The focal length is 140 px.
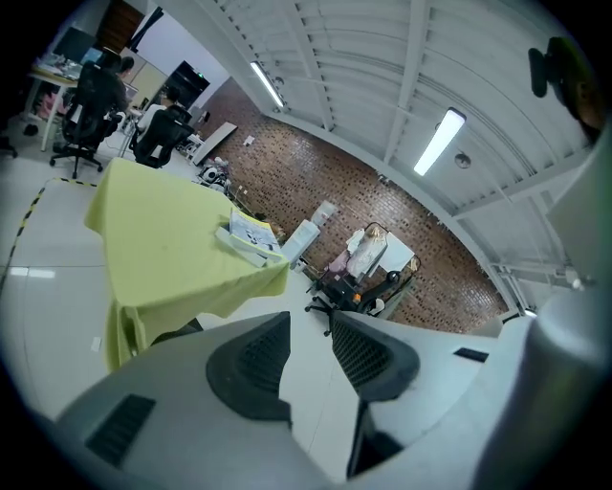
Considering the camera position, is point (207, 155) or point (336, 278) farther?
point (207, 155)

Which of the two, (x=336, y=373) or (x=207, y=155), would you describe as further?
(x=207, y=155)

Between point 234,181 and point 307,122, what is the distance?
241.6 centimetres

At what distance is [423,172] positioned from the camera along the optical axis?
1664mm

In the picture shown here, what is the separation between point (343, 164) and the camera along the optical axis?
2.70 metres

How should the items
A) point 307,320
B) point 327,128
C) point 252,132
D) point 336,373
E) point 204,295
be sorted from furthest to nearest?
point 252,132 > point 327,128 > point 307,320 > point 336,373 > point 204,295

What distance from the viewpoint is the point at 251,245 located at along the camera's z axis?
431mm

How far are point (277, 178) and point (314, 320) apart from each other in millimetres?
2921

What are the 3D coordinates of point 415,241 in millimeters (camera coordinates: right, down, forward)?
(1948, -26, 2277)

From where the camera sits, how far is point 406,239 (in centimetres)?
232.1

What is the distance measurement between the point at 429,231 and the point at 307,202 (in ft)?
7.98

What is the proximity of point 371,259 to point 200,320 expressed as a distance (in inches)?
78.91

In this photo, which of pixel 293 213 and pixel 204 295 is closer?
pixel 204 295

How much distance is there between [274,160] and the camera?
124.08 inches

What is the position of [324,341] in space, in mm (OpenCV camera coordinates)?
(190, 1137, 1480)

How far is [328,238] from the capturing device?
2705 mm

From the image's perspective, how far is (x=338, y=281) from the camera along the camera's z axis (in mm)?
1871

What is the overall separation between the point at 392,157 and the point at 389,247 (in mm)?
1912

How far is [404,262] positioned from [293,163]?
9.763 feet

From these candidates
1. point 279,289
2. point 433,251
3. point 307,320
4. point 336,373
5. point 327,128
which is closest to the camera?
point 279,289

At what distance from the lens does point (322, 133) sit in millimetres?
2856

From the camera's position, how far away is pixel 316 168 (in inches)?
112.53

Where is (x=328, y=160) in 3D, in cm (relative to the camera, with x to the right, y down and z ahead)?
(42.8, -175.3, 279.7)
